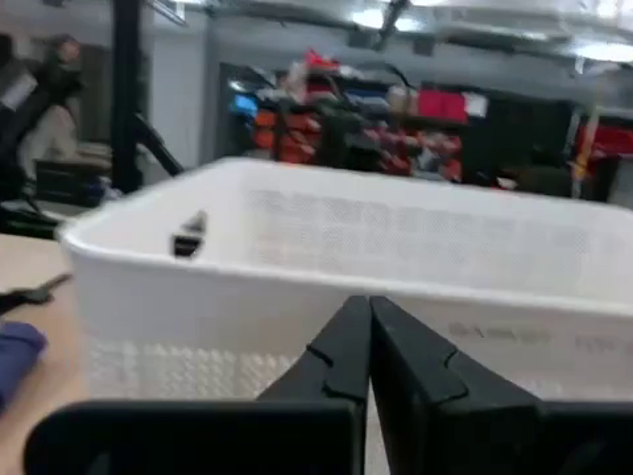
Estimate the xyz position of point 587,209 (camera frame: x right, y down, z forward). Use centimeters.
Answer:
(25.4, -2.7, 39.3)

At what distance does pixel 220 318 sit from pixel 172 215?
0.392 ft

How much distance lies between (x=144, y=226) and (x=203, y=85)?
198.55 inches

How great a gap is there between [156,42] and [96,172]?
6.561 ft

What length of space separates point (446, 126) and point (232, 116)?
3219 mm

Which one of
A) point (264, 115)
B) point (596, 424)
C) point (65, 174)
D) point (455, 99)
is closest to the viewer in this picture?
point (596, 424)

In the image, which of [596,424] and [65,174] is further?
[65,174]

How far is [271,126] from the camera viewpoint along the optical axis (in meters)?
2.679

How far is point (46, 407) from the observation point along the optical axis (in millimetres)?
373

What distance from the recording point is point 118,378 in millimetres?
120

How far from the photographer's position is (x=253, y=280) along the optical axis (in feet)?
0.364

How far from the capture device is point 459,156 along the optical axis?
7.074ft

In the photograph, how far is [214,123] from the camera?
4850 millimetres

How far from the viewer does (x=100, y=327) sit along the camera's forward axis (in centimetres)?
11.6

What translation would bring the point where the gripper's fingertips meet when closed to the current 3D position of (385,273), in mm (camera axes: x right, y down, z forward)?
(53, 16, 296)

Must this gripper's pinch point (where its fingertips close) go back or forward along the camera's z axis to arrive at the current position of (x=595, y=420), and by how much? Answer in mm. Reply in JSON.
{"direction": "back", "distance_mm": 76}

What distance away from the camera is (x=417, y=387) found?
6.3 centimetres

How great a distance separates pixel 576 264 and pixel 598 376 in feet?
1.058

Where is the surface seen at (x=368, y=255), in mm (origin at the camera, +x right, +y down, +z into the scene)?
(49, 17, 402)

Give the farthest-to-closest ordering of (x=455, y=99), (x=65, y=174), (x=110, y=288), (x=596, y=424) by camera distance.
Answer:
(x=65, y=174)
(x=455, y=99)
(x=110, y=288)
(x=596, y=424)

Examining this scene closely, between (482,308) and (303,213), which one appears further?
(303,213)

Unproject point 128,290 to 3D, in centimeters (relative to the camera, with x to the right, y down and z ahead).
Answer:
(-4.9, 1.4, 11.3)

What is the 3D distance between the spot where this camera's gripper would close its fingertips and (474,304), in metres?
0.031

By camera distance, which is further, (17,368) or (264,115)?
(264,115)

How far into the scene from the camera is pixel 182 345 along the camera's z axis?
0.381 feet

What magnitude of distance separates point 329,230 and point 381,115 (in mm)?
1915

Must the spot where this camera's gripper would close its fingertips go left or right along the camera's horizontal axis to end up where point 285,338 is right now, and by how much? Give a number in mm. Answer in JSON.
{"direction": "left", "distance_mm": 21}
